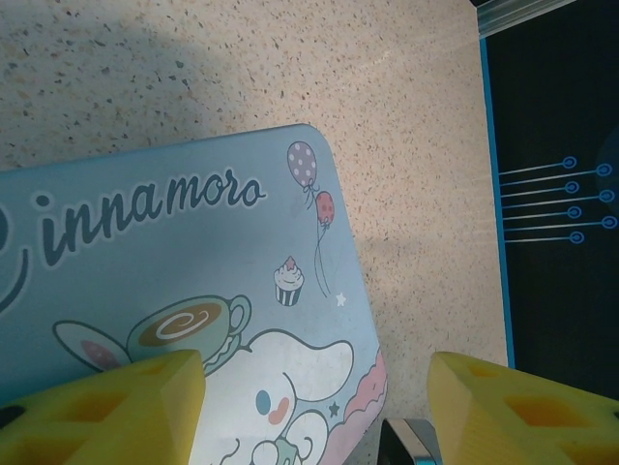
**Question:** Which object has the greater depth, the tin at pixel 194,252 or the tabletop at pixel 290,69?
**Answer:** tabletop

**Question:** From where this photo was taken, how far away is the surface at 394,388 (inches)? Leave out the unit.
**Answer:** 12.3

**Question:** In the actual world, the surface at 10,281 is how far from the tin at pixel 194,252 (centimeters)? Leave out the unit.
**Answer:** 4.0

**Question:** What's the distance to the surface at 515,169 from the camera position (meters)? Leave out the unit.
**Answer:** 0.595

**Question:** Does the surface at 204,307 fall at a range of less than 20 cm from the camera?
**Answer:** Yes

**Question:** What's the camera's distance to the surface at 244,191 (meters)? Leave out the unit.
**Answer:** 0.116

